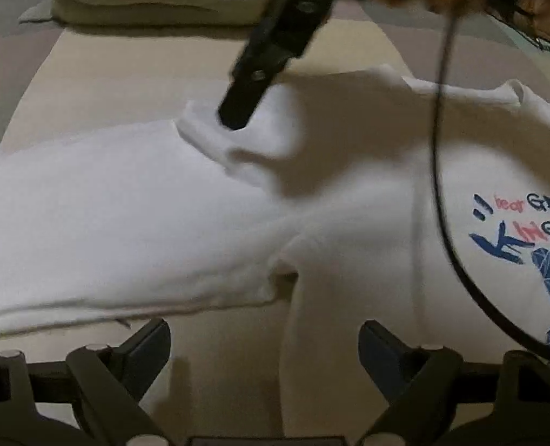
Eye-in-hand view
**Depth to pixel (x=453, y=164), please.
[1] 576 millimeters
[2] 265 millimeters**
[2] 265 millimeters

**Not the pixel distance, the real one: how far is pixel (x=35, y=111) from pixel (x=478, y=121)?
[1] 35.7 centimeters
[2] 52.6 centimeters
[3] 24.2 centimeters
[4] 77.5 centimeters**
[1] 35.7 centimeters

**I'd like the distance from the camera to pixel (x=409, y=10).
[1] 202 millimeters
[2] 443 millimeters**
[2] 443 millimeters

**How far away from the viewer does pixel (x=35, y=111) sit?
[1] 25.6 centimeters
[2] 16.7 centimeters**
[1] 25.6 centimeters

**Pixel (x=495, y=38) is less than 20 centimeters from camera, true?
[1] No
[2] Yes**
[1] No

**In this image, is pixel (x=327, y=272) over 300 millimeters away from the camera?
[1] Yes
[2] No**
[2] No

